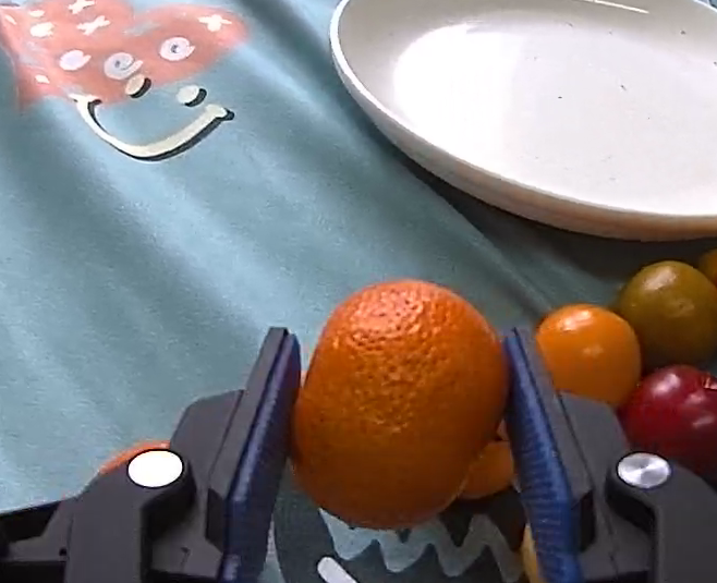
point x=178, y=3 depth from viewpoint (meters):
0.35
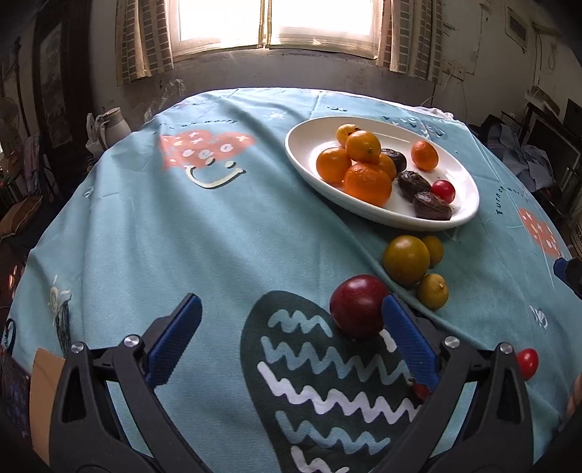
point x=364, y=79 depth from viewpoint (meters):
0.89
